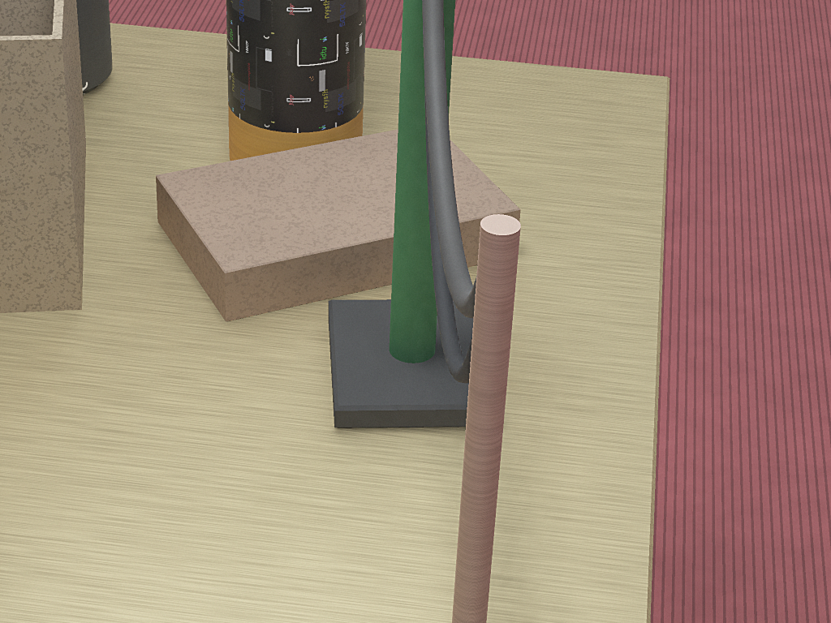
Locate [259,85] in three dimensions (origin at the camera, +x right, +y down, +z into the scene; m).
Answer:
(-0.098, -0.141, 1.120)

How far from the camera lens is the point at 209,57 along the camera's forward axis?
1.308 meters

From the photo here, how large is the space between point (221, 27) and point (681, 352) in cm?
117.3

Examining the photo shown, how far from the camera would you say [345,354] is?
97.7 cm

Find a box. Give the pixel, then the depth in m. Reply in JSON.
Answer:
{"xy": [303, 221], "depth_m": 1.054}

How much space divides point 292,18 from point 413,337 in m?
0.241

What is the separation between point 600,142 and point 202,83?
0.285m

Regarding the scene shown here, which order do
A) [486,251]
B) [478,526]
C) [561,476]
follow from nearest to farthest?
[486,251]
[478,526]
[561,476]

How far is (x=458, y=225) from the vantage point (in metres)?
0.781

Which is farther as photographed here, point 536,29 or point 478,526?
point 536,29

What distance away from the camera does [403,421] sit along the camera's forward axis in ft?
3.101

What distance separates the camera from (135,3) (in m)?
3.211

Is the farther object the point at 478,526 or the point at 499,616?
the point at 499,616

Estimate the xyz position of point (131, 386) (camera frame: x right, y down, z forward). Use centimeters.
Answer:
(-15.4, 4.1, 97.0)

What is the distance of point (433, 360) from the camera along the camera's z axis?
0.976 m

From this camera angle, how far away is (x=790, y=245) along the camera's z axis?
2610 millimetres

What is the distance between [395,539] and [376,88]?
1.592ft

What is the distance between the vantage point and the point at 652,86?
1298 mm
